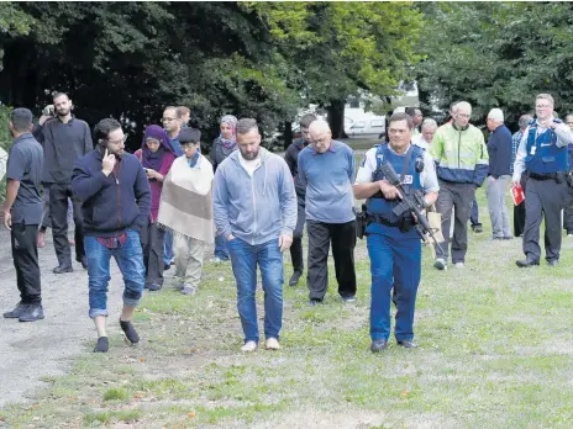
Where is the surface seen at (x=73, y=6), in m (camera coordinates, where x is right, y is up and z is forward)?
(-4.28, 4.18, 25.31)

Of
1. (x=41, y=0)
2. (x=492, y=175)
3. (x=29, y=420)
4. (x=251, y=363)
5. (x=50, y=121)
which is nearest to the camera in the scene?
(x=29, y=420)

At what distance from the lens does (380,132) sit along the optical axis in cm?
6615

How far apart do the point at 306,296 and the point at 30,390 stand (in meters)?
5.05

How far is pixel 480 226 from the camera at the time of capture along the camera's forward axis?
67.1 feet

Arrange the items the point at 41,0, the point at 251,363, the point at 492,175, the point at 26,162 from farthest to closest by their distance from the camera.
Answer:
the point at 41,0, the point at 492,175, the point at 26,162, the point at 251,363

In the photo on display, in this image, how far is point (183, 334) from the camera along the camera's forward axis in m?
11.4

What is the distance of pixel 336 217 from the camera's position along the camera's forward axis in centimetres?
1252

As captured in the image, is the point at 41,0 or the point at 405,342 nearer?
the point at 405,342

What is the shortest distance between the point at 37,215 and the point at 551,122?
5.81m

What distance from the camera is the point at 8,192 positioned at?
39.4ft

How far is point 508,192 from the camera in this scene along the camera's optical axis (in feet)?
92.6

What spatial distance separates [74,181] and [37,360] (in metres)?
1.48

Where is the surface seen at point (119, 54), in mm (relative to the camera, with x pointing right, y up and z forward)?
(-3881, 3711, 29207)

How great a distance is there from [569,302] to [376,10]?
28.9 m

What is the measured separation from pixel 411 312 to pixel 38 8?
54.3 ft

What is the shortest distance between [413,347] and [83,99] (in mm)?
24513

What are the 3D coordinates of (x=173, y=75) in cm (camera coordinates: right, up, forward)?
(-277, 340, 3079)

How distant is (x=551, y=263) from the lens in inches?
596

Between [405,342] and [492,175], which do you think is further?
[492,175]

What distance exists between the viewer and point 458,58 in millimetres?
42096

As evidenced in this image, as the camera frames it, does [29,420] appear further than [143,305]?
No

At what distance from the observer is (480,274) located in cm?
1456
